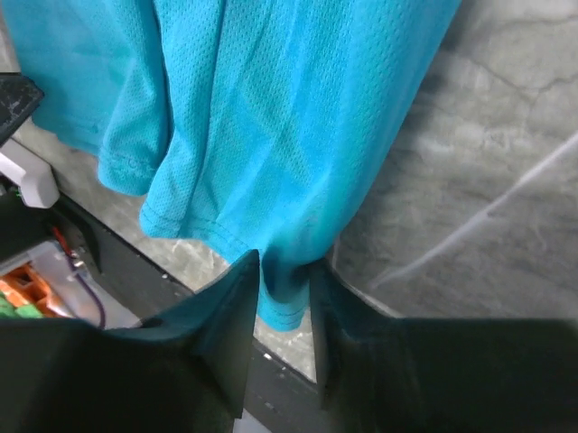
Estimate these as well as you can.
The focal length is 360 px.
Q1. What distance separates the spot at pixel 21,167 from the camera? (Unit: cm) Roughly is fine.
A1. 31

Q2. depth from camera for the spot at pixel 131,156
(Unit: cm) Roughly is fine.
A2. 16

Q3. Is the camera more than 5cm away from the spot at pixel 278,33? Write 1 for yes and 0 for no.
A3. 1

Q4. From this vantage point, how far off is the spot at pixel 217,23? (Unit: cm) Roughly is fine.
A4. 10

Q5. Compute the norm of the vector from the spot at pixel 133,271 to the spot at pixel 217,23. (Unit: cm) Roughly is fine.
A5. 27

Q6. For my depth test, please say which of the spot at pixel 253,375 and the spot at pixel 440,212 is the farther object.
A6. spot at pixel 253,375

